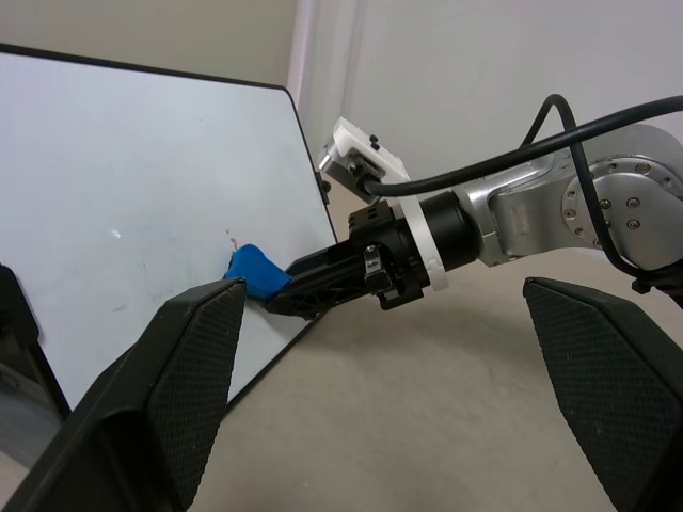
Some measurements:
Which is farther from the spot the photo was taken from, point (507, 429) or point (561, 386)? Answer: point (507, 429)
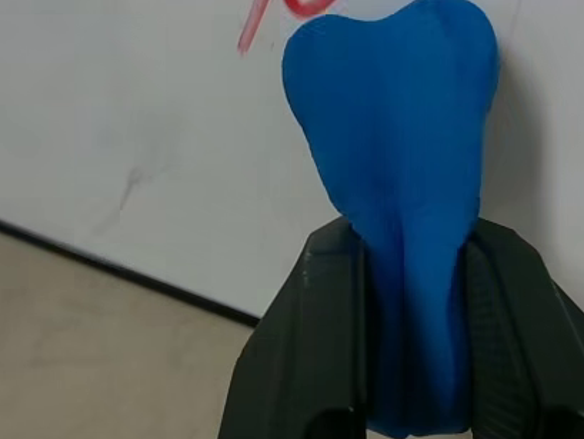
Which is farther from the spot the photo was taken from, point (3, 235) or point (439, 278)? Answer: point (3, 235)
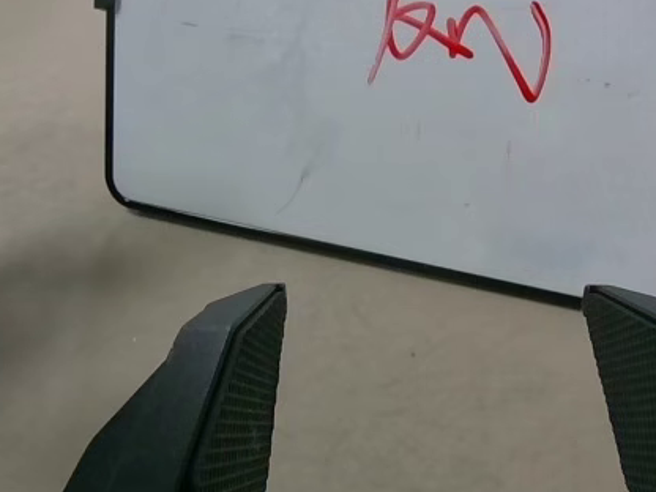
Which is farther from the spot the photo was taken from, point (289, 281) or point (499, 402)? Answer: point (289, 281)
